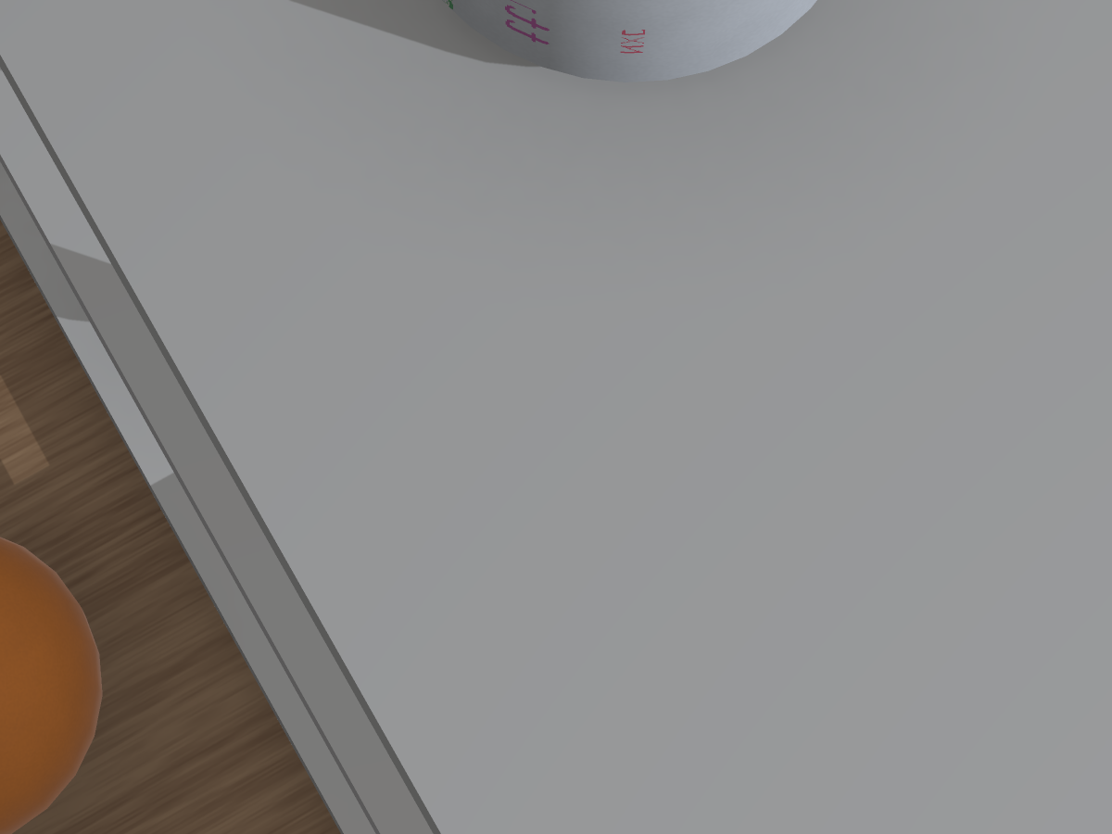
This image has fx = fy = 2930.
Q: From this vantage point, how far off is the spot at [49, 284]? (Unit: cm) Roughly is fine. Tell me briefly.
A: The distance between the lens and the spot at [49, 284] is 79cm.
Q: What distance separates the spot at [1020, 721] from the camera? (Unit: cm) Roughly is fine. Tell me briefly.
A: From where the picture was taken, the spot at [1020, 721] is about 45cm away.
Q: What's the length of the vector from the spot at [677, 761] to the spot at [244, 636]? (Unit: cm) Roughly is fine. Tell me briefly.
A: The 3D distance between the spot at [677, 761] and the spot at [244, 636] comes to 33cm.
Q: If I'm looking through this camera, how far away is the spot at [644, 553]? (Unit: cm) Roughly is fine. Tell me briefly.
A: The distance between the lens and the spot at [644, 553] is 46cm.
